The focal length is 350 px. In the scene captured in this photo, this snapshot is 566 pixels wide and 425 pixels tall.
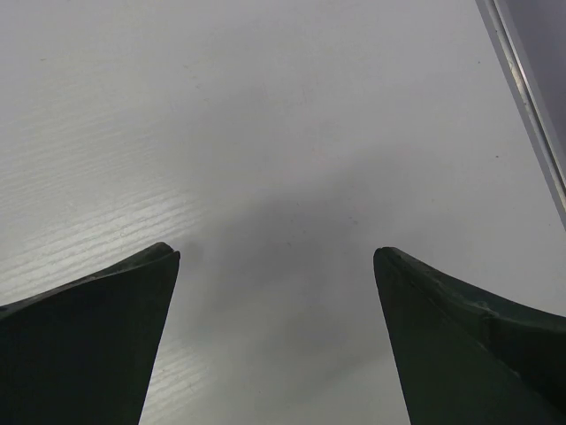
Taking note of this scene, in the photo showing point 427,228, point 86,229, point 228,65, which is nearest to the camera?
point 86,229

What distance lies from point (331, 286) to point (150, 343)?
0.13 meters

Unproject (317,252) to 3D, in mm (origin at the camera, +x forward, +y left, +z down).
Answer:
(223, -24, 28)

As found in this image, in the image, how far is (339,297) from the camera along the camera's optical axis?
223 mm

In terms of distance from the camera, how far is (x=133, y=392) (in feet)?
0.35

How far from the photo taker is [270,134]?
22.1cm

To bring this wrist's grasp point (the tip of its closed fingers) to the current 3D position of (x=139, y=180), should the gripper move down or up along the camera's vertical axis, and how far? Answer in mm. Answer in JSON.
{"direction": "up", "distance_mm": 36}

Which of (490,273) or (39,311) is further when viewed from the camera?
(490,273)

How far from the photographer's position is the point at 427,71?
0.811 feet

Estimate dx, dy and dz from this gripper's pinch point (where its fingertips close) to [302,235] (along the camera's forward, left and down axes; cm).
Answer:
(7.2, -1.6, -0.2)

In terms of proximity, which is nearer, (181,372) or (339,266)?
(181,372)

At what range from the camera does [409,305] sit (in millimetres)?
110

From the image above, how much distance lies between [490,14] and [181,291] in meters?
0.31

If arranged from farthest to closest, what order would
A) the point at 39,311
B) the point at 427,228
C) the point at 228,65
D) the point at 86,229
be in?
the point at 427,228 > the point at 228,65 > the point at 86,229 > the point at 39,311

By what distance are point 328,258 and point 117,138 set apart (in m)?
0.15

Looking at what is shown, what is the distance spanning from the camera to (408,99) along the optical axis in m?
0.24

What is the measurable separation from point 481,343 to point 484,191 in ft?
0.70

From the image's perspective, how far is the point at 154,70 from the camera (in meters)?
0.21

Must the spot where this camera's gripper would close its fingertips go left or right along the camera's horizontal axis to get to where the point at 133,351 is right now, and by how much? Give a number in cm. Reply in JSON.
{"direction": "left", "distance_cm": 4.3}

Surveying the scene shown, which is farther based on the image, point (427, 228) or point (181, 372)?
point (427, 228)

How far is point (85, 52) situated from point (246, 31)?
9.7 cm

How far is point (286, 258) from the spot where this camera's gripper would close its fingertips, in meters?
0.07

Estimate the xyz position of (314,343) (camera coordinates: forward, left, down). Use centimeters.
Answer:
(21.8, -2.1, 8.4)

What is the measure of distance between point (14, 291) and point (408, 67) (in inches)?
11.11

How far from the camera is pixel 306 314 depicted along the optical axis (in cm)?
21.8

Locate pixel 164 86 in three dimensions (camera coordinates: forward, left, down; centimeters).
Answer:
(21.0, 7.1, -7.5)

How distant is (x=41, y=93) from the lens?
19.6 centimetres
